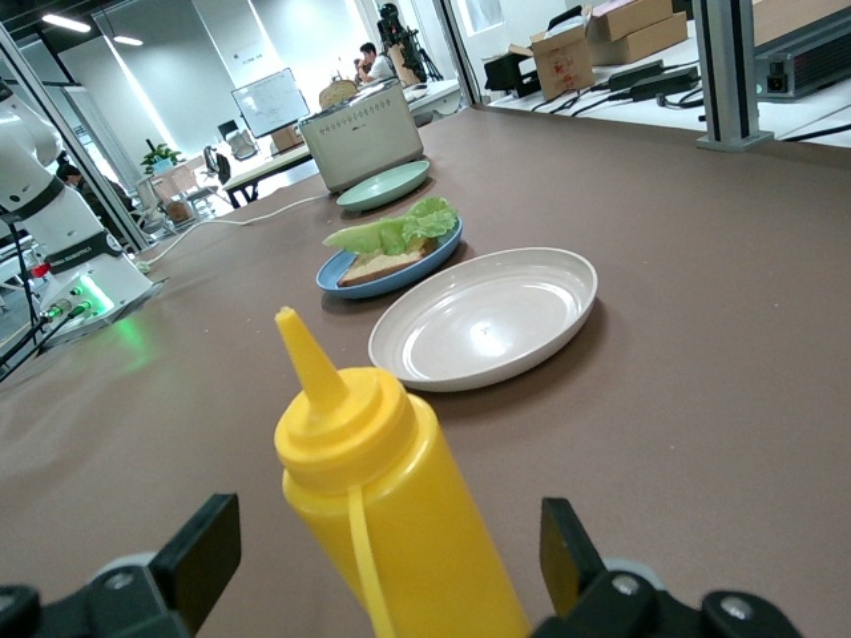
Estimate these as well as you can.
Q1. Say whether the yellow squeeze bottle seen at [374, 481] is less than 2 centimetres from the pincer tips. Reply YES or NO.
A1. NO

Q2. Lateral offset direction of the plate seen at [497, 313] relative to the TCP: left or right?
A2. Right for the plate seen at [497, 313].

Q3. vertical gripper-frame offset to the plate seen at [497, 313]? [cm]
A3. Jog 3.3 centimetres up.

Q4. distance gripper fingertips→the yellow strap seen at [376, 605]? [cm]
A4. Close to 5.0 centimetres.

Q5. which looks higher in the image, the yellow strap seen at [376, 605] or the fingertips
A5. The fingertips are higher in the image.

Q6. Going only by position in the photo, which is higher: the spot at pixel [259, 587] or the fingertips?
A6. The fingertips are higher in the photo.

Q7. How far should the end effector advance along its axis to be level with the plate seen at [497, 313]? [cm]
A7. The plate seen at [497, 313]: 29.4 centimetres.

